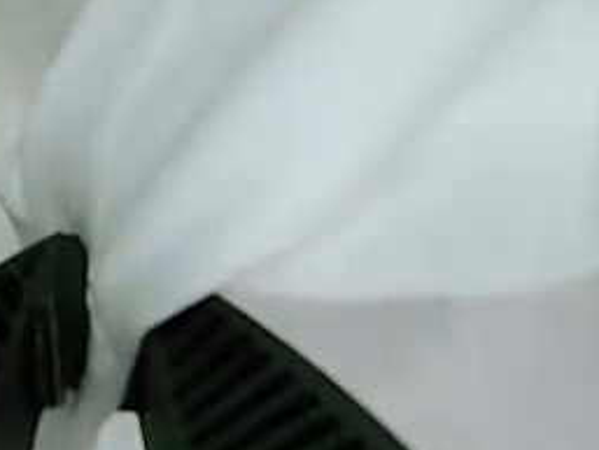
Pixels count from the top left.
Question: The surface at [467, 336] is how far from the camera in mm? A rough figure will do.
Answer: I'd say 208 mm.

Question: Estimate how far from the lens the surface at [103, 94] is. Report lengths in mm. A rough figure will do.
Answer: Its depth is about 144 mm.

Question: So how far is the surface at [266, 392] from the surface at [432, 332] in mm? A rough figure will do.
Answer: Close to 104 mm.

